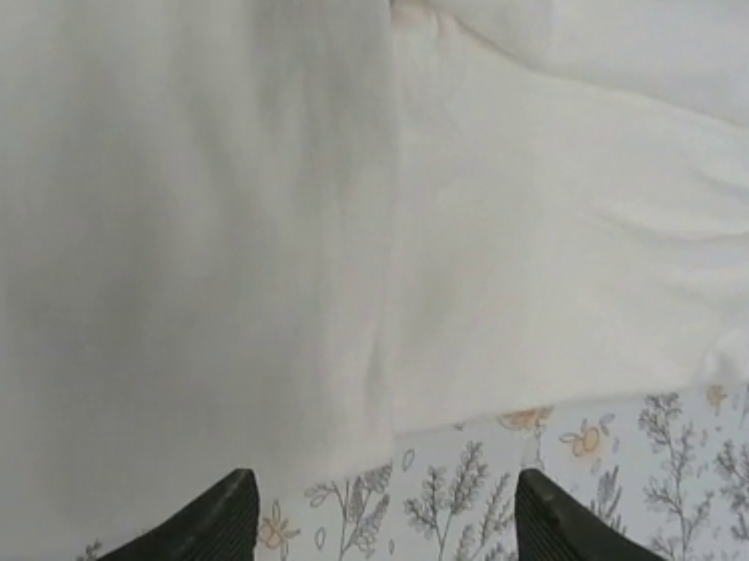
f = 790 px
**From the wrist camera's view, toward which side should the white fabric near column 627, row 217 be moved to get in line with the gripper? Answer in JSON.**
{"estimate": "left"}

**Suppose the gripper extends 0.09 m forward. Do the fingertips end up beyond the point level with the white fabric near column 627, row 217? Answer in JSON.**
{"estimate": false}

